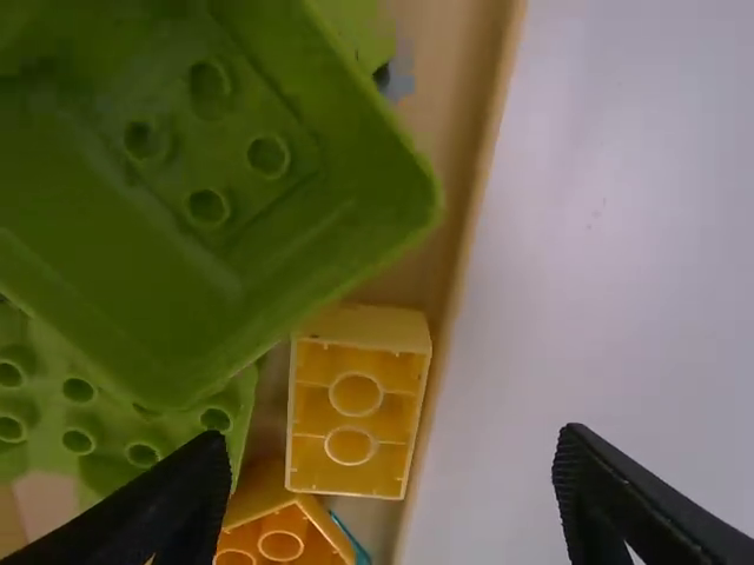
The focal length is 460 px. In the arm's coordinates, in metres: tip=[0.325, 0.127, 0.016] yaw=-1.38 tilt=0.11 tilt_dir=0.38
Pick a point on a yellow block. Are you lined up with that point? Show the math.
Yellow block: pixel (356, 404)
Spot straight below the gripper: (390, 395)
Gap right in the image: about -0.009 m
Gap up in the image: about -0.003 m
Image right, in the arm's axes = (cos(yaw), sin(yaw)) = (cos(-1.38), sin(-1.38)) = (0.190, -0.982)
Image up, in the arm's axes = (-sin(yaw), cos(yaw)) = (0.982, 0.190)
Move = gap right * image right + gap up * image up = -0.009 * (0.190, -0.982) + (-0.003) * (0.982, 0.190) = (-0.005, 0.008) m
New position = tip + move = (0.325, 0.127) + (-0.005, 0.008) = (0.320, 0.135) m
Length of the move = sqrt((-0.005)^2 + 0.008^2) = 0.009 m
Lined up (within 0.02 m)? 0.009 < 0.02, so yes
